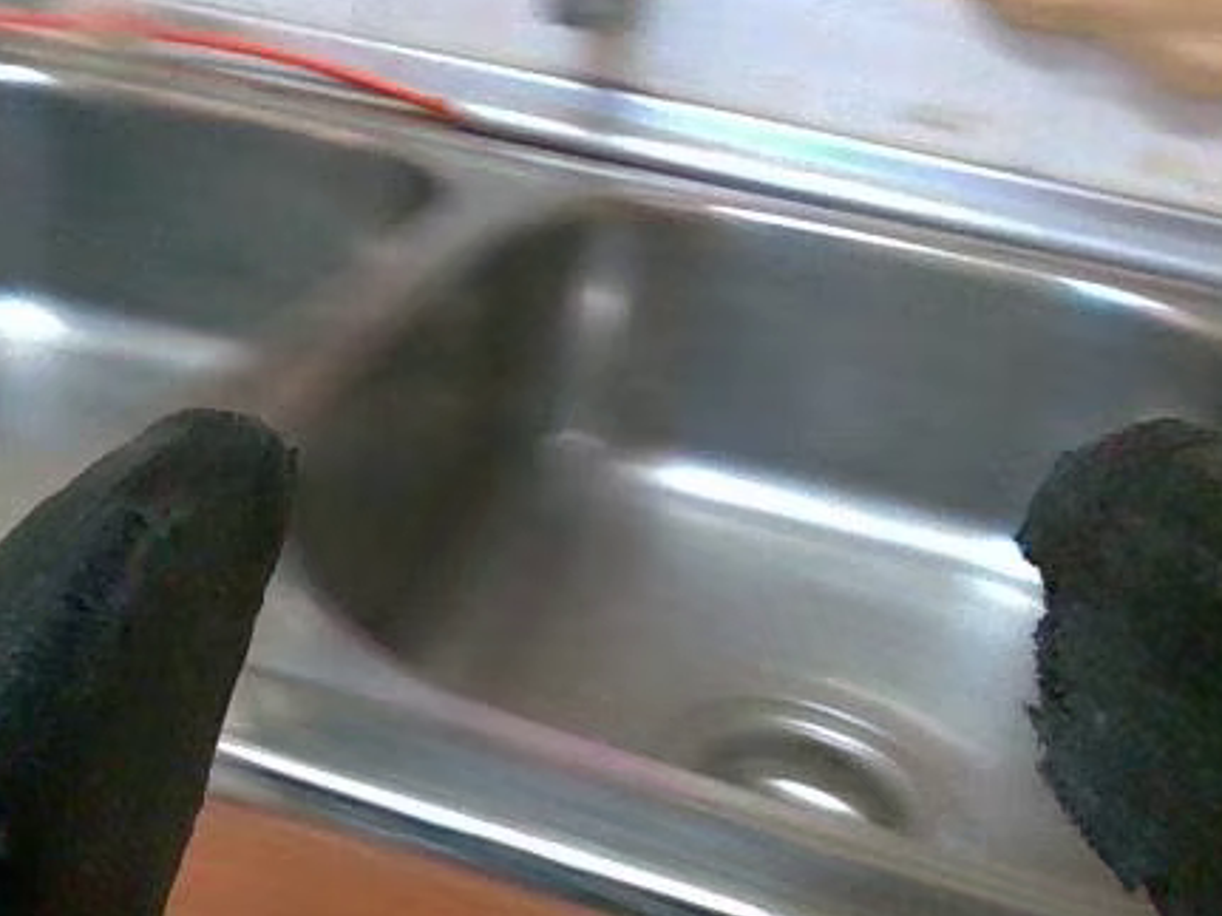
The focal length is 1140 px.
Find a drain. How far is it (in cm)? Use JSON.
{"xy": [800, 755], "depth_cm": 44.6}
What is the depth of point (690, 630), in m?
0.493
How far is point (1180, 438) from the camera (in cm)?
8.9
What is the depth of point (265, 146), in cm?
58.7
